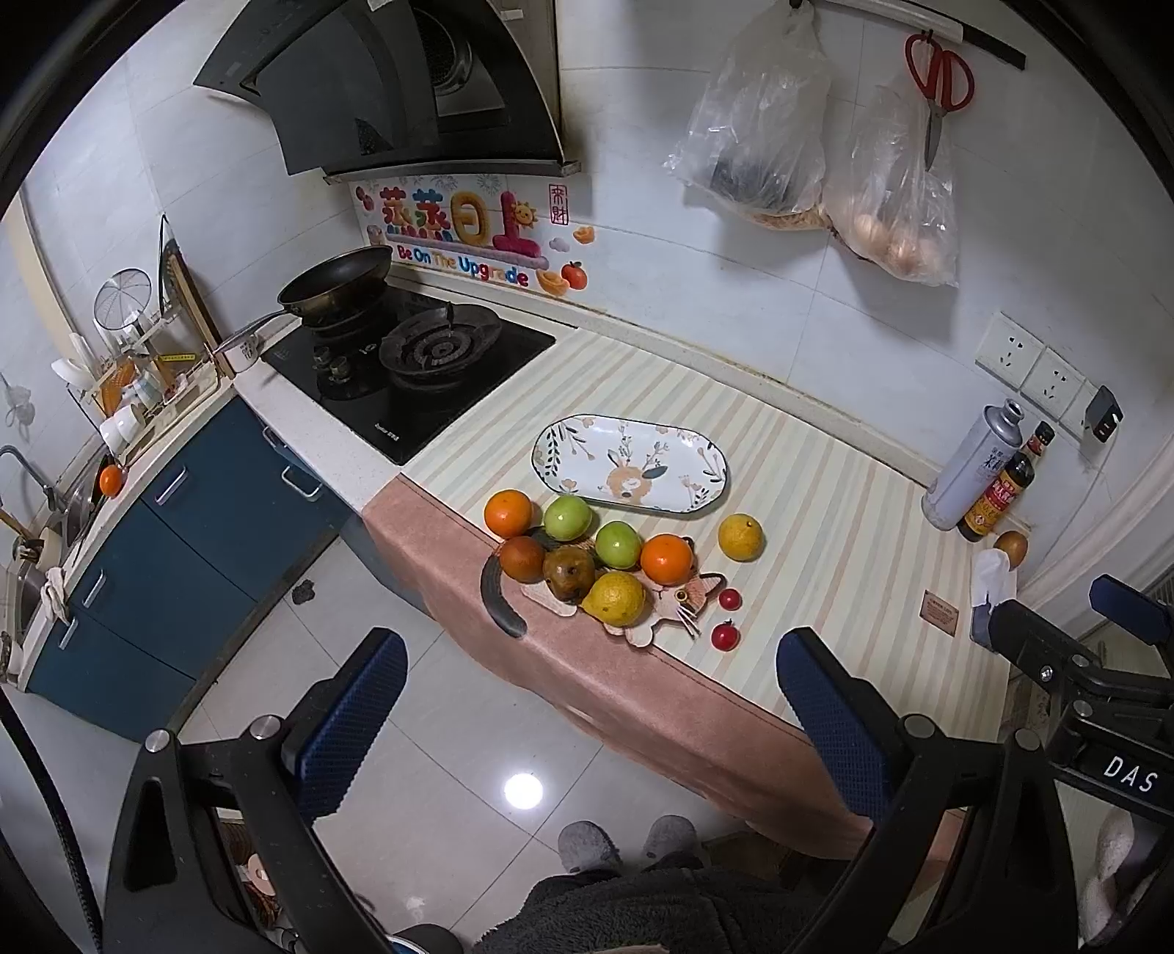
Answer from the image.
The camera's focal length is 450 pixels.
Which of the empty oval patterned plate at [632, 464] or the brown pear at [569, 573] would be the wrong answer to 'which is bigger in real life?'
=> the brown pear
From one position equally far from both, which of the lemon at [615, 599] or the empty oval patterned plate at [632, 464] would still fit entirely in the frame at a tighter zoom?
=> the lemon
